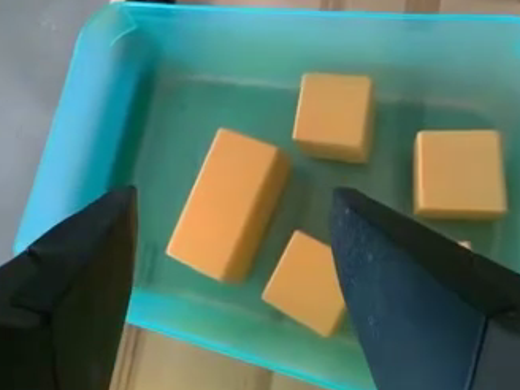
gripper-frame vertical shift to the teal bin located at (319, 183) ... Down 5.0 centimeters
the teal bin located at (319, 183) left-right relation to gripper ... Right
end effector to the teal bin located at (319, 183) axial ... 11.5 centimeters
